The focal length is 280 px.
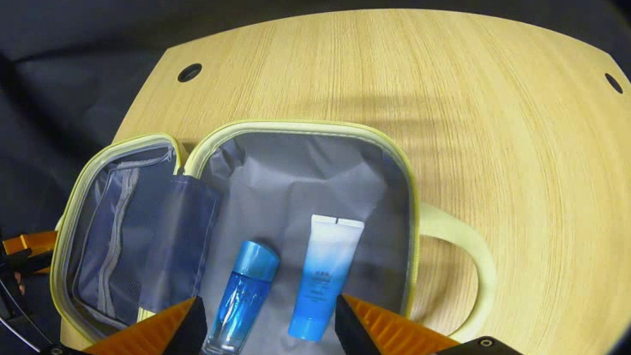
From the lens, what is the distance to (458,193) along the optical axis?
0.264 m

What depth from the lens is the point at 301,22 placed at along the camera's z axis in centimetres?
44.1

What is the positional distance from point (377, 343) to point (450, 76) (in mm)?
364

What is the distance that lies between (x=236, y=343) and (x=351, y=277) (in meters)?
0.134

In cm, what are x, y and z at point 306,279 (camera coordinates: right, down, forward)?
(-0.5, 10.3, 23.1)

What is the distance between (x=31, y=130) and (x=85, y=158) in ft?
0.658

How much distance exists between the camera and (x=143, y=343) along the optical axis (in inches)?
3.09

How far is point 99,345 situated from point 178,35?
2.048 feet

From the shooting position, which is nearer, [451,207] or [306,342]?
[306,342]

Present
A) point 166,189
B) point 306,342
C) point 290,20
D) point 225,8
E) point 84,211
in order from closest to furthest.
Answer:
point 306,342
point 166,189
point 84,211
point 225,8
point 290,20

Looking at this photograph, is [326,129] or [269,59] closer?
[326,129]

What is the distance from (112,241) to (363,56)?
462 millimetres

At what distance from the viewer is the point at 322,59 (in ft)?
1.266

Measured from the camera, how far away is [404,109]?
320mm

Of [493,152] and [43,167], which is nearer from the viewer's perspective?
[493,152]

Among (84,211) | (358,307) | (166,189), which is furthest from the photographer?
(84,211)

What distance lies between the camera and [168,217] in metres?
0.232

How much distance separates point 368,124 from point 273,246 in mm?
191

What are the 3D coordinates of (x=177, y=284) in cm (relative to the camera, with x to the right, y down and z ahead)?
(-12.4, 11.4, 21.6)

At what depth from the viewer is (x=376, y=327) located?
4.27 inches

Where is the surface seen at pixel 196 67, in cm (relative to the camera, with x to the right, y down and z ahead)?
(-22.0, -24.8, 46.2)

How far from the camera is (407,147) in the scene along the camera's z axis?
0.298 m

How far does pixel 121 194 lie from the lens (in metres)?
0.315
